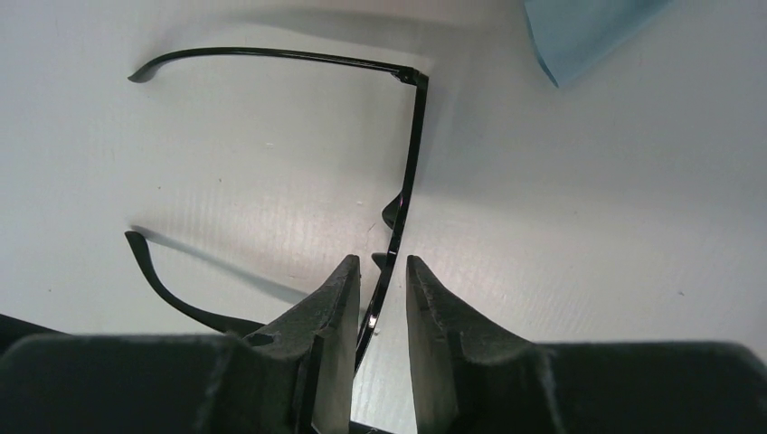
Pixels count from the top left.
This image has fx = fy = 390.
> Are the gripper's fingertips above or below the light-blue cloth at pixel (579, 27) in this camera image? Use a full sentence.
In the camera image, the gripper's fingertips are below the light-blue cloth at pixel (579, 27).
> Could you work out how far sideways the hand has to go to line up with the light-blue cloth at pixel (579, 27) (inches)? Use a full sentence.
Lining my fingers up with the light-blue cloth at pixel (579, 27) takes a sideways move of 3.0 inches right.
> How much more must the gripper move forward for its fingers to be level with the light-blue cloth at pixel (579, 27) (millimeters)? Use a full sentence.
The axial distance from the jaws to the light-blue cloth at pixel (579, 27) is 69 millimeters.
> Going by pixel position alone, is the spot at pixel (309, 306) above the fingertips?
No.
